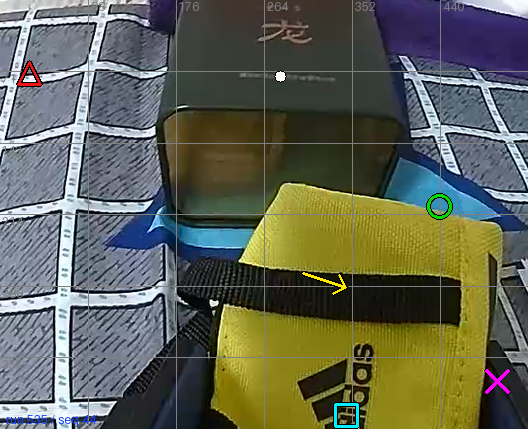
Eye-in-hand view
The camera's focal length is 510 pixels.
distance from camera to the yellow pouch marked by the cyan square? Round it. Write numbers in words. Ten centimetres
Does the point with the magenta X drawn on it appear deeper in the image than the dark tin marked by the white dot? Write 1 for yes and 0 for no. 0
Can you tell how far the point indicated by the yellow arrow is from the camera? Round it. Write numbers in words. Eleven centimetres
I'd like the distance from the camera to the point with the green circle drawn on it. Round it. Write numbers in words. Twenty-one centimetres
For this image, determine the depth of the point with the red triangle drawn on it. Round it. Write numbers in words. Twenty-three centimetres
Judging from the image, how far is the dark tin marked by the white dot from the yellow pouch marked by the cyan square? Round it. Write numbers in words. Ten centimetres
